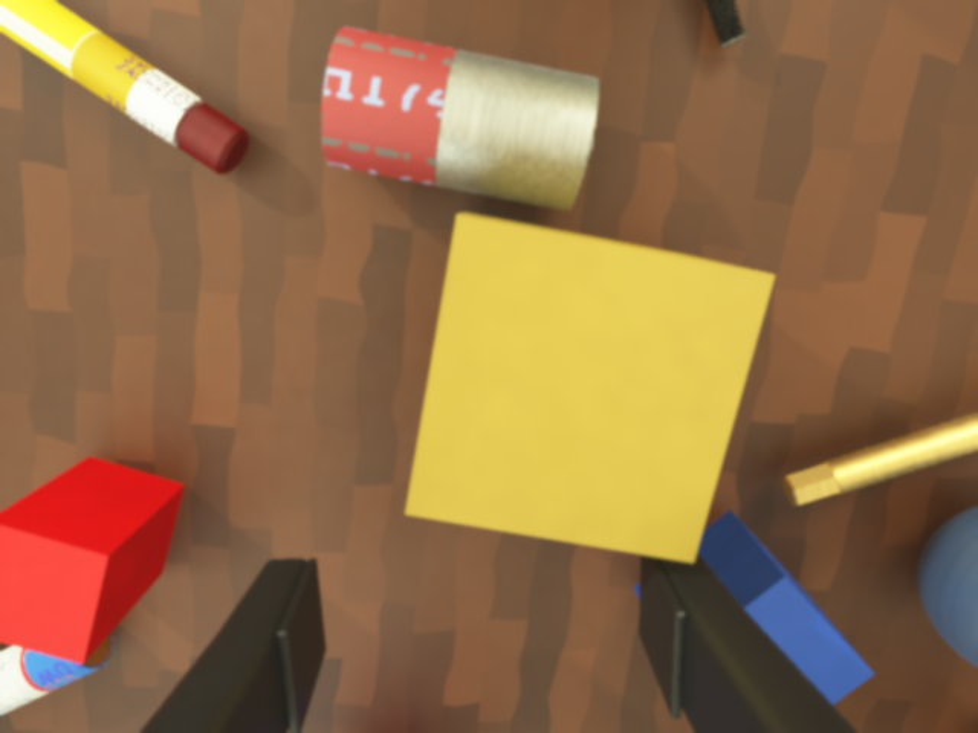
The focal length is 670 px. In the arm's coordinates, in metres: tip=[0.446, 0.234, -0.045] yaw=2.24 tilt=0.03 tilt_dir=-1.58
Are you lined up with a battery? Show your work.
Battery: at (457, 119)
Where the gripper would land: (482, 518)
Offset right in the picture ≈ -0.001 m
Offset up in the picture ≈ 0.091 m
Picture right, in the arm's axes = (cos(yaw), sin(yaw)) = (cos(2.24), sin(2.24)) = (-0.620, 0.784)
Picture up, in the arm's axes = (-sin(yaw), cos(yaw)) = (-0.784, -0.620)
Move = offset right × picture right + offset up × picture up = -0.001 × (-0.620, 0.784) + 0.091 × (-0.784, -0.620) = (-0.071, -0.057) m
Target = tip + move = (0.446, 0.234) + (-0.071, -0.057) = (0.375, 0.177) m
Length of the move = √((-0.071)² + (-0.057)²) = 0.091 m
Lined up (within 0.02 m)? 0.091 ≥ 0.02, so no
